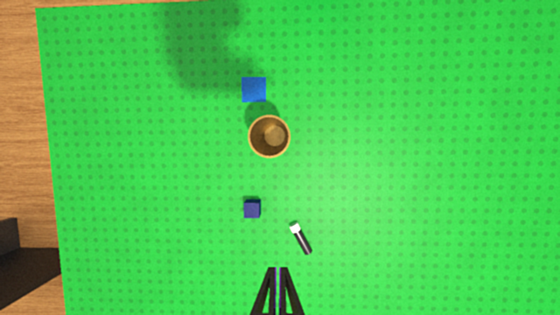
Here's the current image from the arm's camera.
camera range to the cup at (269, 136) (mm): 497
the battery at (301, 238) left-right offset from the gripper axis (mm): right: 44
TCP vertical move in camera frame for the tile at (253, 89): up
side shift to align with the tile at (253, 89) (mm): left: 50
pixel (311, 97) offset from fingertips (mm): right: 63, up: 57, forward: 408
distance from fingertips to the cube at (252, 208) (mm): 381
the tile at (253, 89) offset from fingertips along pointing direction (mm): 415
end effector approach distance the battery at (301, 238) (mm): 342
